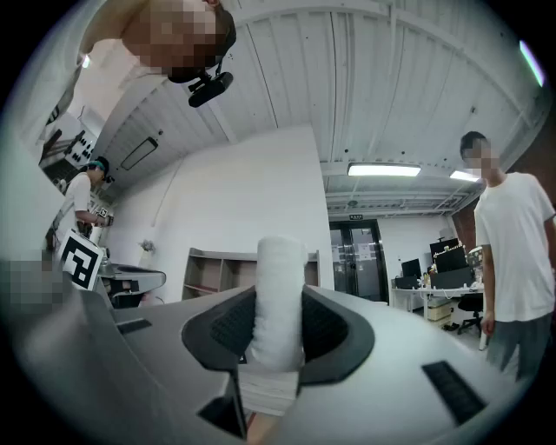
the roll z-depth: 3 in
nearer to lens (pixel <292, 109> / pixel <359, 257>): pixel <292, 109>
